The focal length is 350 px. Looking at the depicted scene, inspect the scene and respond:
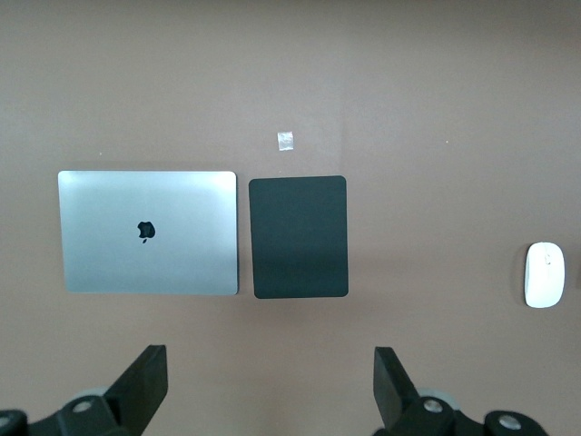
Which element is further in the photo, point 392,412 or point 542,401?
point 542,401

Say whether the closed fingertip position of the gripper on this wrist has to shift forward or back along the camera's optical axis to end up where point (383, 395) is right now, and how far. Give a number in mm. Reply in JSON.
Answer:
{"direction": "back", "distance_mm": 32}

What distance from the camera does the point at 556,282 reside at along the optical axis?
0.579 metres

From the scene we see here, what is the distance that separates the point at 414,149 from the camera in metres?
0.578

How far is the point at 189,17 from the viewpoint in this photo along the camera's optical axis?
564 mm

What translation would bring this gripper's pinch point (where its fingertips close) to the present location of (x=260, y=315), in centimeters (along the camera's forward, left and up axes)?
(45.3, 4.6, -10.2)

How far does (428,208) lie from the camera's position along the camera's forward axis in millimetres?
588

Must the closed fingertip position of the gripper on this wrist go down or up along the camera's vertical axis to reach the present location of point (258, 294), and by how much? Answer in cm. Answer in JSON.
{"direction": "down", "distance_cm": 6.4}

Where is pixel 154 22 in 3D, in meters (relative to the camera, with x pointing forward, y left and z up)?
(0.567, 0.225, 0.325)

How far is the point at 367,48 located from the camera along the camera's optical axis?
562mm

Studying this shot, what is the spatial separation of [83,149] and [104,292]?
9.87 inches

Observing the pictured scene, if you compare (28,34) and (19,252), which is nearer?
(28,34)

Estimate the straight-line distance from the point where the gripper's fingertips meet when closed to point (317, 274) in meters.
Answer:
0.444

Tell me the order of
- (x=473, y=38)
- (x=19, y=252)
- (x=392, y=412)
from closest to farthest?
(x=392, y=412), (x=473, y=38), (x=19, y=252)

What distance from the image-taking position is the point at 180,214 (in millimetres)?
593

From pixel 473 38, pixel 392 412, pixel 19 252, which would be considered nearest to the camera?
pixel 392 412

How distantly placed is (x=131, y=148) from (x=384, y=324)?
1.735 ft

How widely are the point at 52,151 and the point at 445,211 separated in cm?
67.4

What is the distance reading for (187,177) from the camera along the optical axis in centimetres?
58.6

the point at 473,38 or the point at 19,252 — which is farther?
the point at 19,252

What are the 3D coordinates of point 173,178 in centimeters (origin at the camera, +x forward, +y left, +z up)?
(58.7, 20.0, 7.3)

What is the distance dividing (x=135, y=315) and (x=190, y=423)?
22.6 cm

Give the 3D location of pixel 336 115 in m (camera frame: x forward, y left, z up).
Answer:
(0.575, -0.070, 0.174)

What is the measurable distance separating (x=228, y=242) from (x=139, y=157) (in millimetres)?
207

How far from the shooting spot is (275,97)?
0.575 meters

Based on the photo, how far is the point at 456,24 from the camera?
554mm

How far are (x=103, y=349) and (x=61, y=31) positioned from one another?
1.798 ft
